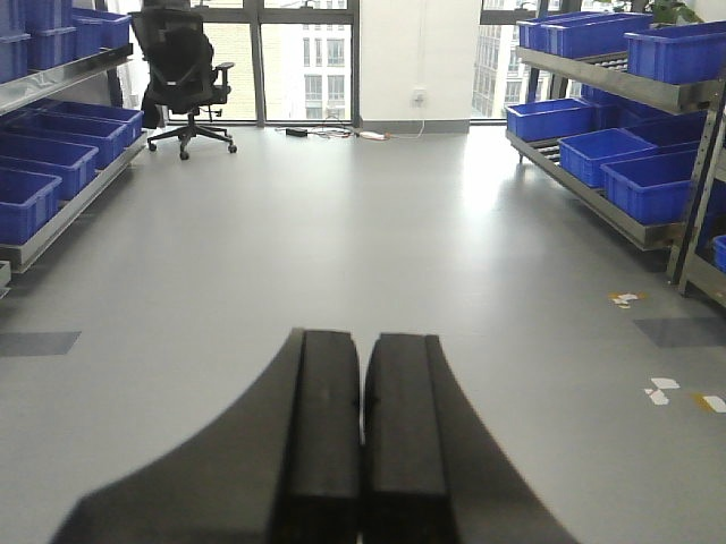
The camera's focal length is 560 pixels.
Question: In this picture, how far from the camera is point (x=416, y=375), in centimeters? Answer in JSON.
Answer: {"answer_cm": 10.0}

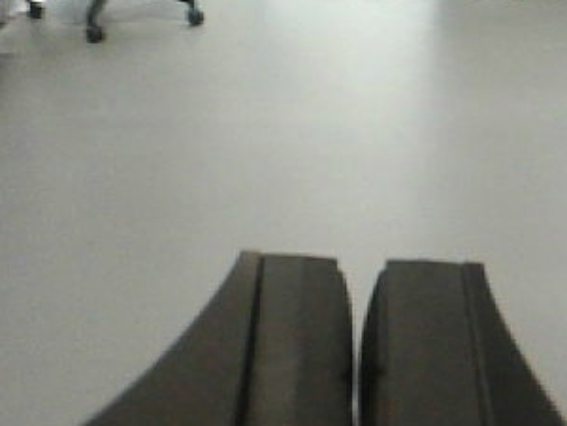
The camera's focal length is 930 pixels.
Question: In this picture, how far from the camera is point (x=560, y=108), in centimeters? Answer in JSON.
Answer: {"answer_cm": 248.3}

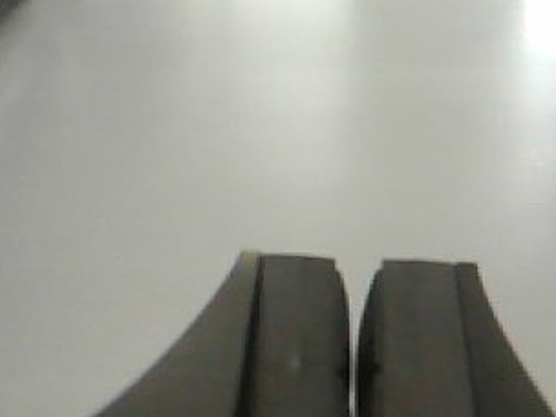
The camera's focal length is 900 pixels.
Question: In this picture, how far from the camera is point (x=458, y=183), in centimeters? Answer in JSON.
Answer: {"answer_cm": 216.0}

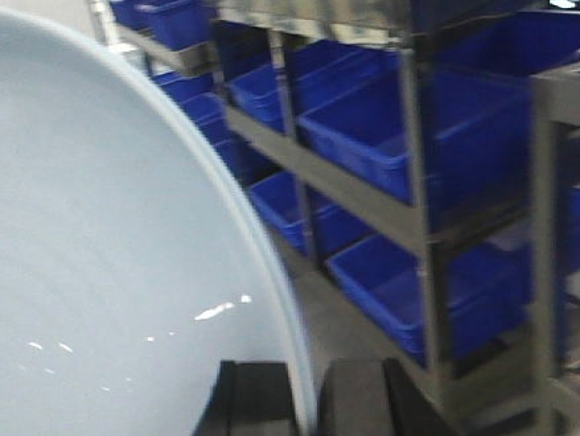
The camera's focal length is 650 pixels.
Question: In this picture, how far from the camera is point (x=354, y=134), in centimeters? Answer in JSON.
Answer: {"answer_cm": 166.9}

